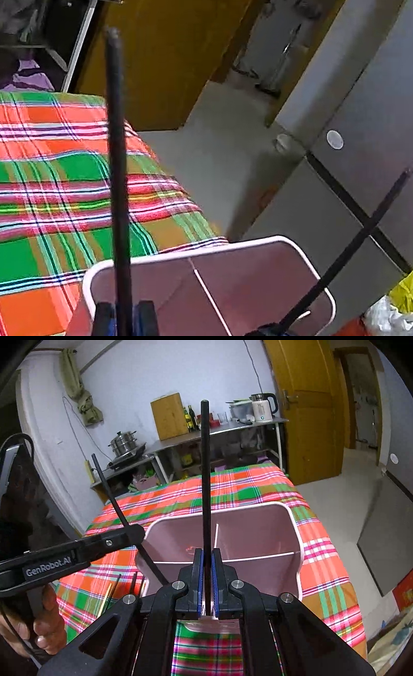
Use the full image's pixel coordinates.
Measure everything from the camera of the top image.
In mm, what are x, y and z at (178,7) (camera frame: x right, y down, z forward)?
(-95, -721, 1534)

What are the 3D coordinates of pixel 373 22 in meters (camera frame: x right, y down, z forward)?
(1.283, -1.086, 2.364)

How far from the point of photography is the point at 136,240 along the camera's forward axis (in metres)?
0.350

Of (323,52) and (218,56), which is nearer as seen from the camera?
(218,56)

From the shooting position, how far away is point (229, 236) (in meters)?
1.653

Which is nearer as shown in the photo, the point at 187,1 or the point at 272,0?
the point at 187,1

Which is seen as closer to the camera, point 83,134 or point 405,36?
point 83,134

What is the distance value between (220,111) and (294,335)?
272.0cm

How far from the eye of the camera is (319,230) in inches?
42.44

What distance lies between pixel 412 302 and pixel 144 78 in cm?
147.8

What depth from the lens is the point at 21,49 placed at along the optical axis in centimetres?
130.5

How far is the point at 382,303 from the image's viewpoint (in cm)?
108.8

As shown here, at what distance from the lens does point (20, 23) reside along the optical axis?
1.275 metres

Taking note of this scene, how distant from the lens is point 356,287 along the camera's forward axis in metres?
0.999

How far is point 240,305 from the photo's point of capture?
23.8 centimetres

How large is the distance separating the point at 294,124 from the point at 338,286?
6.874 ft

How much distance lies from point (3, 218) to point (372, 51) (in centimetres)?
272.7
